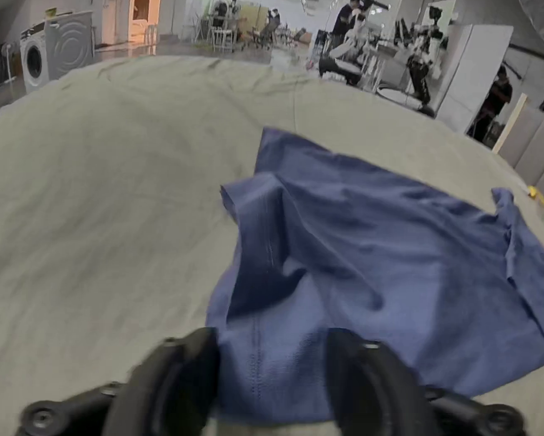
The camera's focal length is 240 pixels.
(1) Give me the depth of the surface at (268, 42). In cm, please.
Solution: 520.9 cm
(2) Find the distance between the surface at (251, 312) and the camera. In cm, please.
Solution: 13.5 cm
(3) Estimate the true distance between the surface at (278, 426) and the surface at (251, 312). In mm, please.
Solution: 69 mm
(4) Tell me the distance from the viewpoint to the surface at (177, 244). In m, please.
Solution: 0.157 m
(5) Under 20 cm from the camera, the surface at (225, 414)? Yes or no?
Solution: Yes
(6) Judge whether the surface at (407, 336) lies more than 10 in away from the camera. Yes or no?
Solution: No
